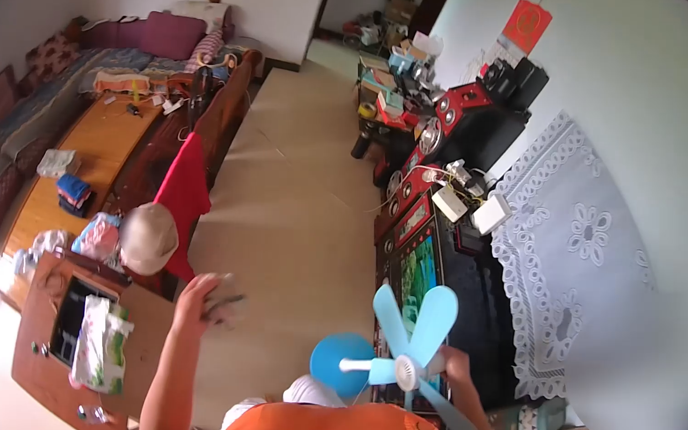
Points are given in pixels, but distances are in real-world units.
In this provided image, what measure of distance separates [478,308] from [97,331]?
145.3 centimetres

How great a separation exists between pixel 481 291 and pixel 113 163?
2.063m

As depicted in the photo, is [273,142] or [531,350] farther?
[273,142]

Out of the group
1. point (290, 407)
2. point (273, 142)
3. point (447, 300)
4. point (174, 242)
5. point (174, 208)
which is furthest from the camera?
point (273, 142)

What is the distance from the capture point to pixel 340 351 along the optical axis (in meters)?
1.025

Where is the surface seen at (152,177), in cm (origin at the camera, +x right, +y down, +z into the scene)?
(-112.2, -21.6, 135.9)

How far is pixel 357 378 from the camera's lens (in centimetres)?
101.8

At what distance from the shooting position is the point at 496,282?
3.338 feet

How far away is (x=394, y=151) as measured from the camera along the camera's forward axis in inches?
71.48

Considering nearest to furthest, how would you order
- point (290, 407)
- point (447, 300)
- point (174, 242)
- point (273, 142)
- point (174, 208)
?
point (290, 407) → point (447, 300) → point (174, 242) → point (174, 208) → point (273, 142)

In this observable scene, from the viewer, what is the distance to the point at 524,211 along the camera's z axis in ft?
3.148

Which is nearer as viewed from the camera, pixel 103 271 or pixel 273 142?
pixel 103 271

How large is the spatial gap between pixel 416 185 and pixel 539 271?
0.729 meters

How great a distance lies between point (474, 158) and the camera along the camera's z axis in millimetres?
1398

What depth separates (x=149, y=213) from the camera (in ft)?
2.135

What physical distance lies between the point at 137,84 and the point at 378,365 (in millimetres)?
2308

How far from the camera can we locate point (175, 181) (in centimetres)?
85.6

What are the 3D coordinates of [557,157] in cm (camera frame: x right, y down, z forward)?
(82.2, -21.9, 83.2)

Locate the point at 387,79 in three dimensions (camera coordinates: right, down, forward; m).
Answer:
(0.343, -1.061, 1.998)

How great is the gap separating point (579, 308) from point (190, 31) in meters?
2.799

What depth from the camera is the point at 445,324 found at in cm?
40.7

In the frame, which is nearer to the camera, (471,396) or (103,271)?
(471,396)

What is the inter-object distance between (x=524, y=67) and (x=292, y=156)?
4.969ft
